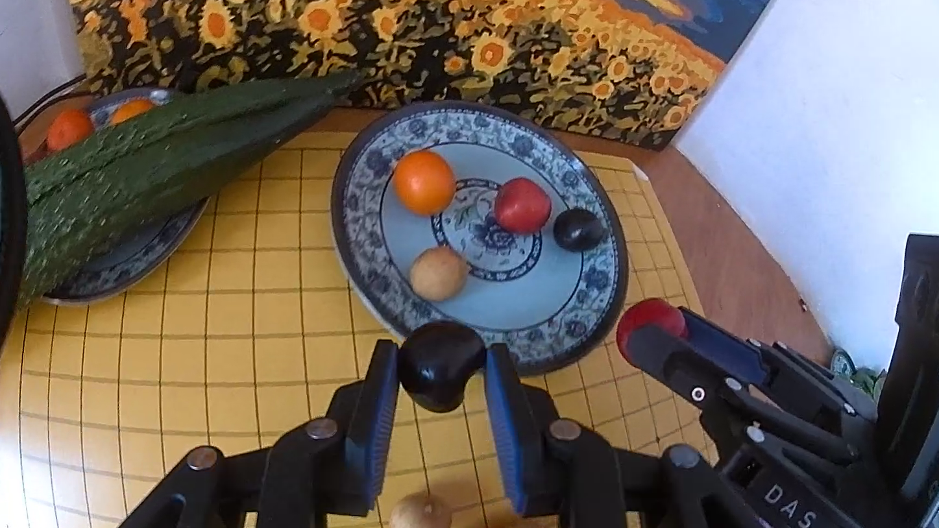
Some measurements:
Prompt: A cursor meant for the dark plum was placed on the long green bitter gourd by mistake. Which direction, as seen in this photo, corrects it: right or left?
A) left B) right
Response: B

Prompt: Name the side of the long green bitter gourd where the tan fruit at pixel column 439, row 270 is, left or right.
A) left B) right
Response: B

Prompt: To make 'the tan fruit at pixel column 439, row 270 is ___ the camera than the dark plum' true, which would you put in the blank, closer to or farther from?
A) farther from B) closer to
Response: A

